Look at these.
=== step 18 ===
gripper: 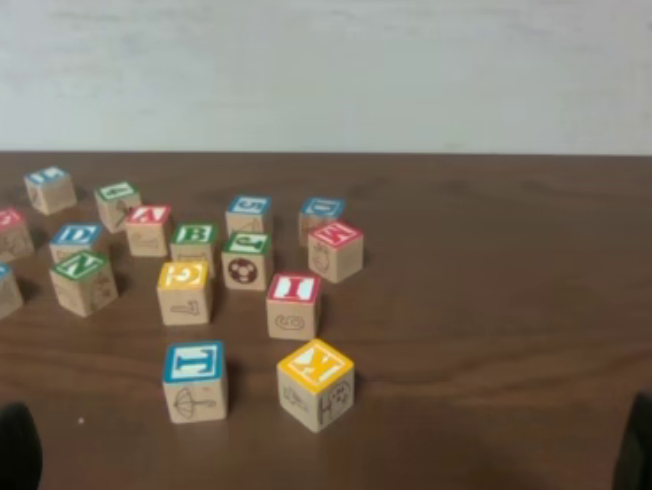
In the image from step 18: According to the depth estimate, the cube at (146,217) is 44.1 centimetres from the camera.
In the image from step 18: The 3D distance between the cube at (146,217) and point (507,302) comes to 27.4 centimetres.
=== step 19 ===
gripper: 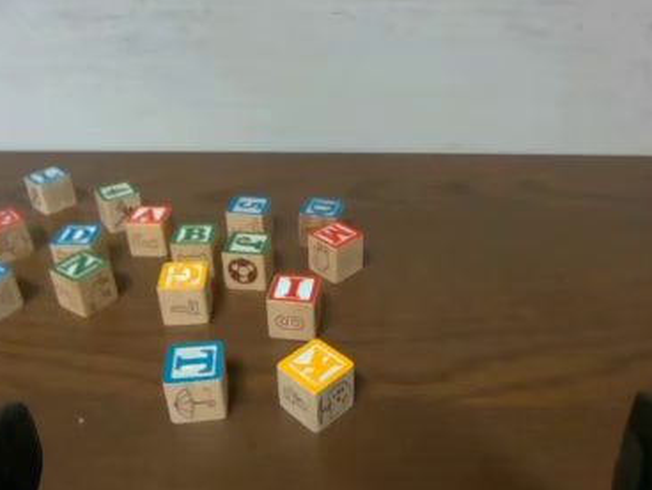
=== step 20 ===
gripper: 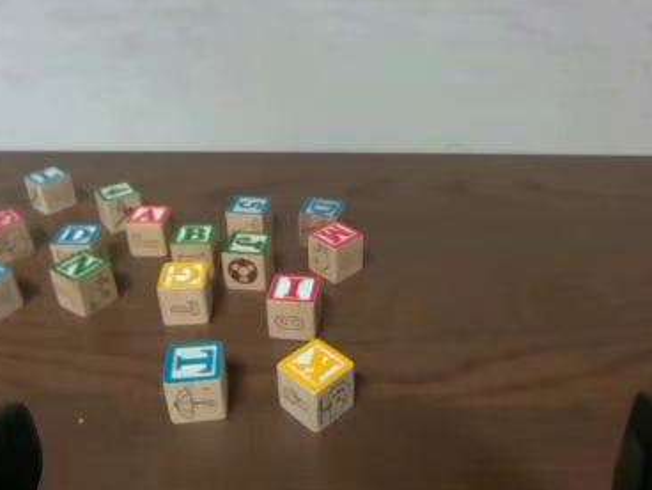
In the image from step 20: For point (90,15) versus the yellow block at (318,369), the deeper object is point (90,15).
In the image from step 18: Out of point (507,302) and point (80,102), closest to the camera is point (507,302).
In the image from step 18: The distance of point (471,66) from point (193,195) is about 29.9 centimetres.
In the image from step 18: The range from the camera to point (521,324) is 38.0 centimetres.
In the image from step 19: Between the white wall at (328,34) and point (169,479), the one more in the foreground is point (169,479).
